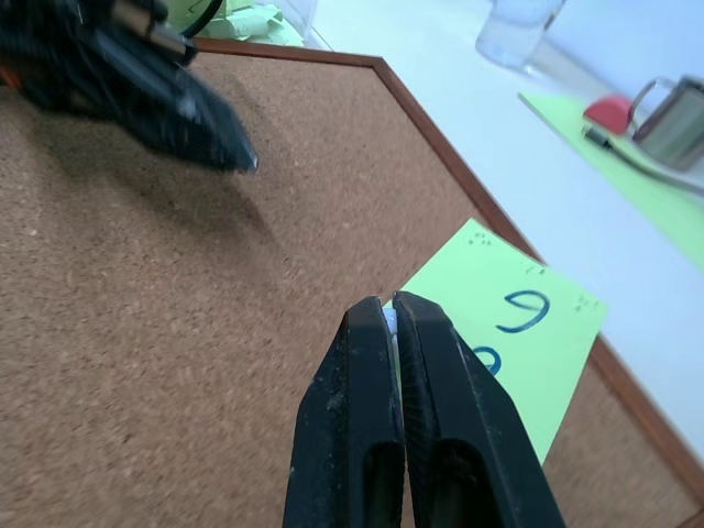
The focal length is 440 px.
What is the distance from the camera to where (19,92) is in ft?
0.71

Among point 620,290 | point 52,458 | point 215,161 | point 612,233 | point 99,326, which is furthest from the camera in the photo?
point 612,233

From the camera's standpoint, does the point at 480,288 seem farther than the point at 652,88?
No

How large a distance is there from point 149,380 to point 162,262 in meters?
0.05

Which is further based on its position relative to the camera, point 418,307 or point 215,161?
point 215,161

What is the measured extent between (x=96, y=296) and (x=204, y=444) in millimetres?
71

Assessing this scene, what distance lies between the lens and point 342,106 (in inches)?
12.40

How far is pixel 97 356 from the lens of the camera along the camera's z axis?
15.0 centimetres

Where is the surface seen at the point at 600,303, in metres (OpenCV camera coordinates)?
(0.089, 0.014, 0.151)

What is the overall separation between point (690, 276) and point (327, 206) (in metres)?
0.29

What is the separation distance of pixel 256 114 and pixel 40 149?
12.1 centimetres

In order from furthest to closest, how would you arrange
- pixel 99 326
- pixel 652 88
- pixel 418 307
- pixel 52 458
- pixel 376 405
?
pixel 652 88 > pixel 99 326 > pixel 52 458 > pixel 418 307 > pixel 376 405

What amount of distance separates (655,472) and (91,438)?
0.751ft

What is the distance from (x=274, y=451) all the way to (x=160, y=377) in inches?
1.89

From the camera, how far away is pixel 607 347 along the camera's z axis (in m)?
0.23

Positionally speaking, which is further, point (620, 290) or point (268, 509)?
point (620, 290)

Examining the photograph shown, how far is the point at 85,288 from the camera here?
165mm

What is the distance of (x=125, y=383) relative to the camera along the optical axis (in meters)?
0.15

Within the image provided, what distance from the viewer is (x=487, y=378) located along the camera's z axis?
0.07m

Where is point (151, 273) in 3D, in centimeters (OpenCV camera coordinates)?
(-8.1, 0.4, 17.8)

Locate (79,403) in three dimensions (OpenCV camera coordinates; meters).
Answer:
(-0.087, 0.045, 0.139)

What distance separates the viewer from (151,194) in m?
0.20

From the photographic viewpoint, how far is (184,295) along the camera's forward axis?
176 mm
